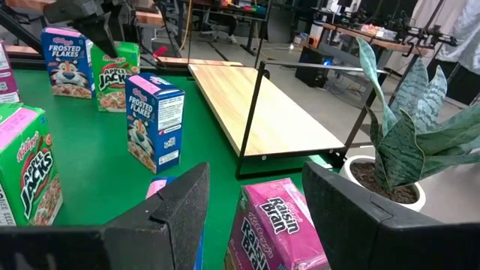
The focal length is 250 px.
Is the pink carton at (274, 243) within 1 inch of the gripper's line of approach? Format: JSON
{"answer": false}
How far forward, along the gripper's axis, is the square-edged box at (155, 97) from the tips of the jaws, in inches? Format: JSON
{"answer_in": 7.3}
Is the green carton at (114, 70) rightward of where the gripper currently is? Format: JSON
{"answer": false}
